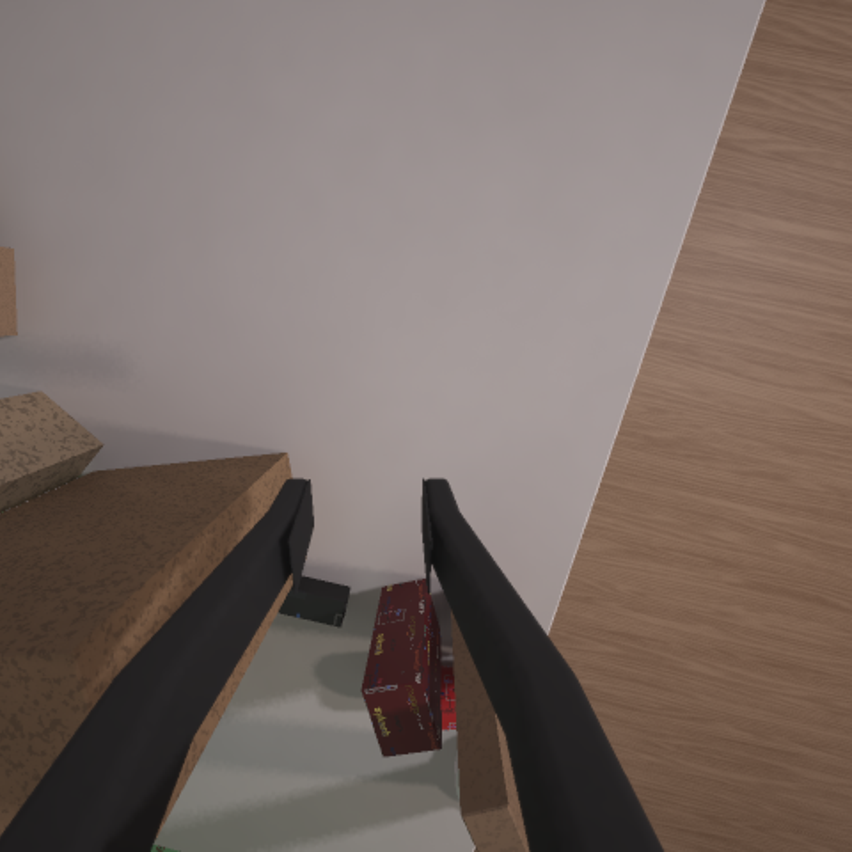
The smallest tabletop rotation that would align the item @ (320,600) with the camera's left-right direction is 12°.
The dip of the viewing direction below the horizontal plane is 77°.
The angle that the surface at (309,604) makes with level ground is 1°.
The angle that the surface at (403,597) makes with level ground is 90°.
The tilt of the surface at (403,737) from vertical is 90°.
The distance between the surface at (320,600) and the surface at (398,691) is 109 millimetres.
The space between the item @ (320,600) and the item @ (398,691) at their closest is 25 millimetres.
